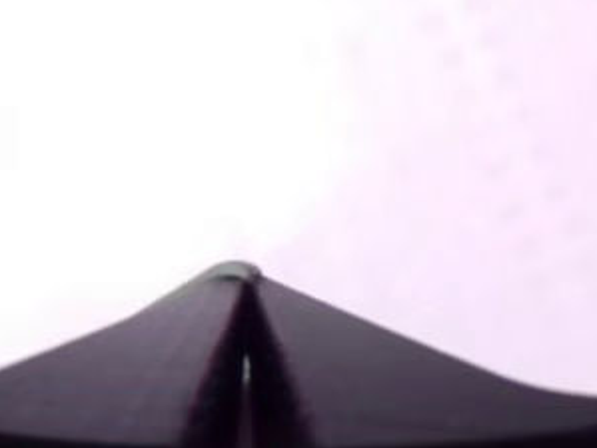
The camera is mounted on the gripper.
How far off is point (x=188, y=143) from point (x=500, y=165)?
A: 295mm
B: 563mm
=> A
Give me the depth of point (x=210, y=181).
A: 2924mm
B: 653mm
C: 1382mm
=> B
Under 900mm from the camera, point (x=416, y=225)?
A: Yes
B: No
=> A
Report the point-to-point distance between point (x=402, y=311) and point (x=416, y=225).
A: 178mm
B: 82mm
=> B
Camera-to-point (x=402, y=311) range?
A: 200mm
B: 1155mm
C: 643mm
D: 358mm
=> C
